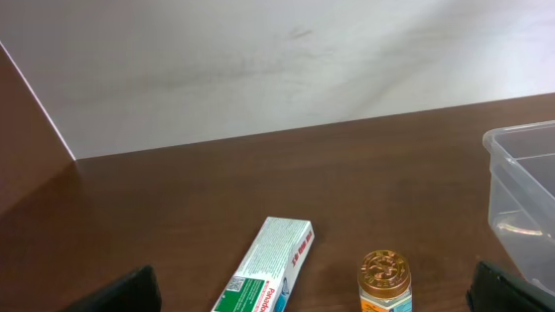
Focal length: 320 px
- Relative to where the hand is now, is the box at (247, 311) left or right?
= left
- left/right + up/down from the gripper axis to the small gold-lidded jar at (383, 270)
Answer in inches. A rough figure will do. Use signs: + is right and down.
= (2, 4)
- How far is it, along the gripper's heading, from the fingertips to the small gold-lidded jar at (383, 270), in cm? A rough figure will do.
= 11
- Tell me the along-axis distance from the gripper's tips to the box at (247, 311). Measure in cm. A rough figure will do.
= 10
